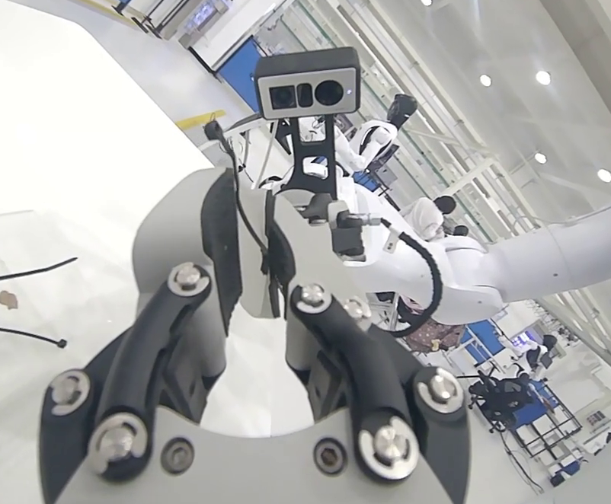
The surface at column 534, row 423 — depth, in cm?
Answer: 545.6 cm
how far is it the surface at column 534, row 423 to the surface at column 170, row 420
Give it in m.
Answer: 6.598 m
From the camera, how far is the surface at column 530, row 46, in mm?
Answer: 4728 mm
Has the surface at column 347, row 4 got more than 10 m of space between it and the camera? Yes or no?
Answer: no
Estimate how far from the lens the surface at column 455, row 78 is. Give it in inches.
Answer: 226.1 in
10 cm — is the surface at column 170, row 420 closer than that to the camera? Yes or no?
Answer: yes
